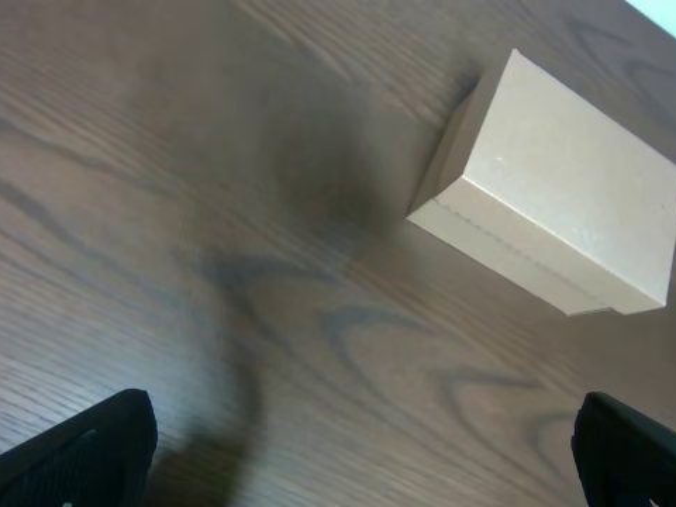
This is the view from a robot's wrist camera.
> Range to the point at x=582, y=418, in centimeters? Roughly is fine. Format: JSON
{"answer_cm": 9}
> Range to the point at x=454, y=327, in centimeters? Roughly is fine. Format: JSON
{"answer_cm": 40}
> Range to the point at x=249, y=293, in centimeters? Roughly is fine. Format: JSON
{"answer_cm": 36}
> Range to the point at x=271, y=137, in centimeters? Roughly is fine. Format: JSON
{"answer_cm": 39}
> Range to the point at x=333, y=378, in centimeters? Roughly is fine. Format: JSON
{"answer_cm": 36}
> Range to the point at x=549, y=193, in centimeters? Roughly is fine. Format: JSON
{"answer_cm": 33}
